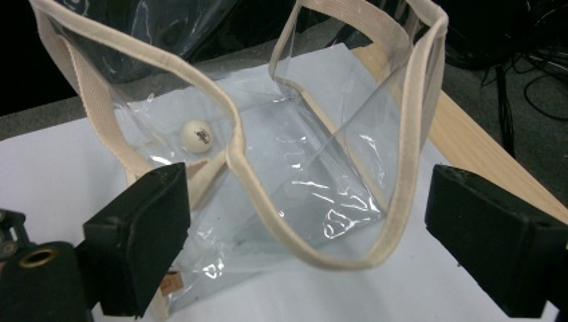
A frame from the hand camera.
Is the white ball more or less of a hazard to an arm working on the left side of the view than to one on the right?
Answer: more
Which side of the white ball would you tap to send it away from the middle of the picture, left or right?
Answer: right
